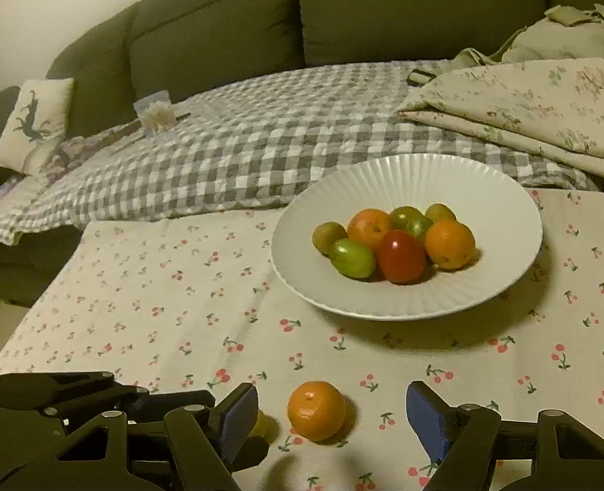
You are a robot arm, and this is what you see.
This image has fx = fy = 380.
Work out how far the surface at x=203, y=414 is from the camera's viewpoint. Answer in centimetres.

approx. 9.1 centimetres

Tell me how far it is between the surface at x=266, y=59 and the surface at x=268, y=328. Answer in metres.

approx. 0.788 metres

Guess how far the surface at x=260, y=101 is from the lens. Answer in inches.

approx. 25.2 inches

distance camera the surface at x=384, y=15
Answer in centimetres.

approx. 70.5 centimetres

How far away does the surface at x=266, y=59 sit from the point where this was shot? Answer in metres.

approx. 0.863 metres

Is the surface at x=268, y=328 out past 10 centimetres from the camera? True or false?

true

